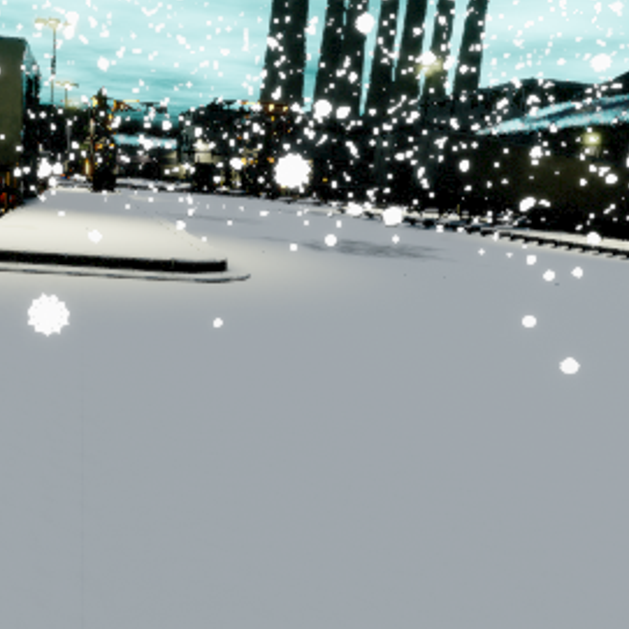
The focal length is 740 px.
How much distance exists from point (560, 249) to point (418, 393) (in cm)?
2444

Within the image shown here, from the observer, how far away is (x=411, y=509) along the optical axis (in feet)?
12.4

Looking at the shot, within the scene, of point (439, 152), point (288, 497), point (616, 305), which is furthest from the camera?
point (439, 152)

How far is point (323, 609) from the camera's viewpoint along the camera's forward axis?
276 centimetres

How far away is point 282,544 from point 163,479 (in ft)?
2.66

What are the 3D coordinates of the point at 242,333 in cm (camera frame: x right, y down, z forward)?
(-79, 21, 763)

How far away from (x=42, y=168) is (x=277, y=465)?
4850mm

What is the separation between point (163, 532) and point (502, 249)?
24.0 meters

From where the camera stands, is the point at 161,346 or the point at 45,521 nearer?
the point at 45,521

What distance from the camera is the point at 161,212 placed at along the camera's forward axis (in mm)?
31165

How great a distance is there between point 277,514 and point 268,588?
659mm

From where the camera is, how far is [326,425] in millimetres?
4898

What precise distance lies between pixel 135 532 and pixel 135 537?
4 cm

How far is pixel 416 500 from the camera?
3.90m

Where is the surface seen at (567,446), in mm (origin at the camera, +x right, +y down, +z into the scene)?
(1570, 871, 5176)

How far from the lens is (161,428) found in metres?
4.44

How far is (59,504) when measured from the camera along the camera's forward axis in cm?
321

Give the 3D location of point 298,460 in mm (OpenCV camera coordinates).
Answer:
(-121, 829, 4196)

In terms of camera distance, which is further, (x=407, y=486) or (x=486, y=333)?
(x=486, y=333)

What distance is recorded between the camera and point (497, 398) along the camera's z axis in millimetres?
6252

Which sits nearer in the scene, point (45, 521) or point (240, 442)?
point (45, 521)

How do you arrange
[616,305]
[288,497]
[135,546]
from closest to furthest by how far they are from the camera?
1. [135,546]
2. [288,497]
3. [616,305]

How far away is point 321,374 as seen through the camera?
626cm
